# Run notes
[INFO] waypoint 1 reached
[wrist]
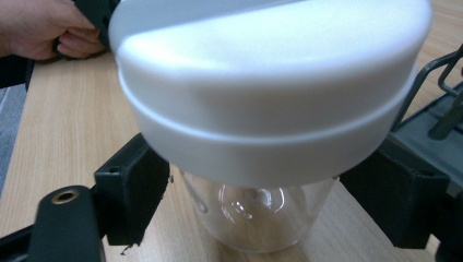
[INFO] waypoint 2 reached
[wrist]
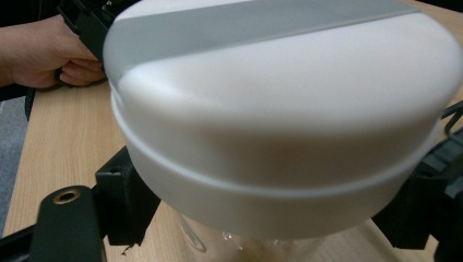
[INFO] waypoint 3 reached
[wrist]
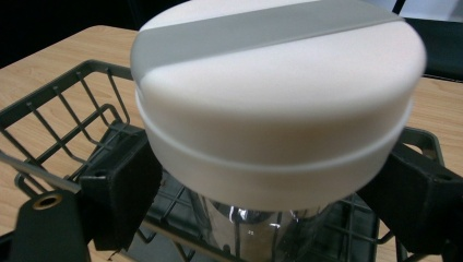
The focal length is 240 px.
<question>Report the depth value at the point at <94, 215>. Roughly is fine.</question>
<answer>approximately 6 cm</answer>
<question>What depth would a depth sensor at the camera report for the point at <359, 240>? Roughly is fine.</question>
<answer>approximately 16 cm</answer>
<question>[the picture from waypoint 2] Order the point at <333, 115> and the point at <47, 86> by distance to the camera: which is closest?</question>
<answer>the point at <333, 115></answer>
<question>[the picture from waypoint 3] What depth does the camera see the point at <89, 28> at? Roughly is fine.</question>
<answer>approximately 51 cm</answer>
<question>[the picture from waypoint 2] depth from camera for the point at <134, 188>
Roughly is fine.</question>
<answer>approximately 7 cm</answer>
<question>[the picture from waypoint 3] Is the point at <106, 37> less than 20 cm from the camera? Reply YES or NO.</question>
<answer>NO</answer>
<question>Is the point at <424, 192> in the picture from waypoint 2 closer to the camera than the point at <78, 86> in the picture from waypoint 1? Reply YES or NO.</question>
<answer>YES</answer>
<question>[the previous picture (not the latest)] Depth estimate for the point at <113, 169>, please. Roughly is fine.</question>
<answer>approximately 7 cm</answer>
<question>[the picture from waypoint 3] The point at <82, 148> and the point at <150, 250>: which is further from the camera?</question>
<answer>the point at <82, 148></answer>
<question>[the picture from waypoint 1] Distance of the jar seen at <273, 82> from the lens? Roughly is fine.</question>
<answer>approximately 4 cm</answer>
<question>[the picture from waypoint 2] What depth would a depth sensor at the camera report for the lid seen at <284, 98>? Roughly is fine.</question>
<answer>approximately 4 cm</answer>
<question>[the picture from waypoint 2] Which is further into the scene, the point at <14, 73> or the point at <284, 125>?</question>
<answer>the point at <14, 73></answer>
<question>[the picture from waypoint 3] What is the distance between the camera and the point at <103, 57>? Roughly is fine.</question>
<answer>approximately 41 cm</answer>
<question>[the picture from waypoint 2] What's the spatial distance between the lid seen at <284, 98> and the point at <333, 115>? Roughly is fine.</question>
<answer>approximately 1 cm</answer>
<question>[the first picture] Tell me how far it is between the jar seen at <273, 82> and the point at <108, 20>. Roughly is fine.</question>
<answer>approximately 23 cm</answer>
